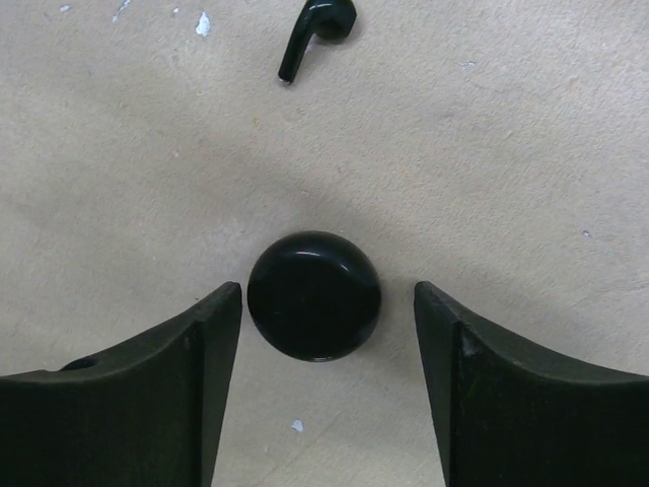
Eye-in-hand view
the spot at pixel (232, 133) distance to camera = 5.8 in
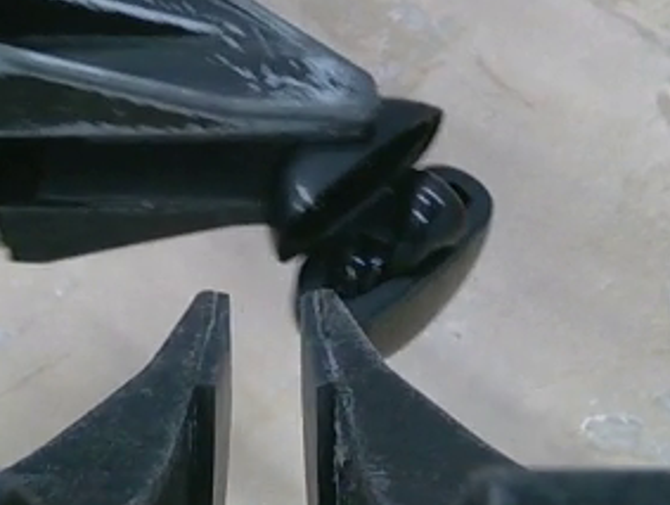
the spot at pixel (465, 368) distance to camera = 13.1 in
